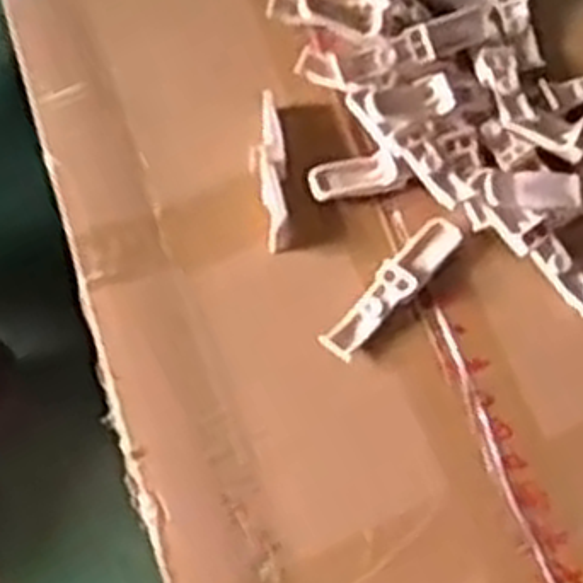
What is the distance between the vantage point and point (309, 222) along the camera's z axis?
71.8 centimetres

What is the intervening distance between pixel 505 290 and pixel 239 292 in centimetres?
14.4

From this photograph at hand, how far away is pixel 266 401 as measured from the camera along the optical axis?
670 mm

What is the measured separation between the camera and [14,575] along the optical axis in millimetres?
964

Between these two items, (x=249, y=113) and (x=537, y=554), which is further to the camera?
(x=249, y=113)

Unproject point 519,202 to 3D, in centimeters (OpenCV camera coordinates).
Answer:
(12.5, -4.9, 70.3)

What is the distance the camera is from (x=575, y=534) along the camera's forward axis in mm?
631

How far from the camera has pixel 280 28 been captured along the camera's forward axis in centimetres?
78.7

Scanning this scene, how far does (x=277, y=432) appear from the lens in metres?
0.661

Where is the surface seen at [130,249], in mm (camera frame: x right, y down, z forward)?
(-87, -23, 714)

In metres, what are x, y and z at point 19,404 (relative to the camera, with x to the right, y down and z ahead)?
(-0.208, 0.087, 1.003)

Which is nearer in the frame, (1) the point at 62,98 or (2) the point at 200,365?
(2) the point at 200,365

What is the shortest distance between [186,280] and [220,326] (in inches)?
1.32

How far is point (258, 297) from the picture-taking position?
69.9 centimetres

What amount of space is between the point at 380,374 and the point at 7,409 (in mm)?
410

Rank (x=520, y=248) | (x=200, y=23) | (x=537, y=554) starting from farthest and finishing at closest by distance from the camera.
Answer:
(x=200, y=23) > (x=520, y=248) > (x=537, y=554)

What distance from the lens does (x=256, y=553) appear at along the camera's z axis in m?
0.627

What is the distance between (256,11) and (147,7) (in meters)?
0.066

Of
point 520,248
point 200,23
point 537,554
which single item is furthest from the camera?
point 200,23

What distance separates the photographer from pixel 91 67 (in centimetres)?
77.6

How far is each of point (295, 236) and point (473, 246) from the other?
9.8 cm
